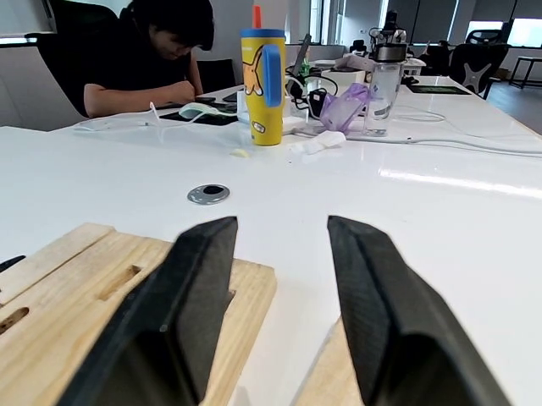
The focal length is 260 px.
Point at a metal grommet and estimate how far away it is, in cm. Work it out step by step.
Location: (206, 194)
Edge pixels: (188, 194), (229, 194)
Span in pixels = 229 − 188 = 41 px
Actual span ≈ 5.8 cm
Distance = focal length × actual span / span in pixels = 260 × 5.8 / 41 = 36.8 cm
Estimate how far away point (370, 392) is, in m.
0.063
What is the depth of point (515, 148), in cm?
52.1
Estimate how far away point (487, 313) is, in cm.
19.8
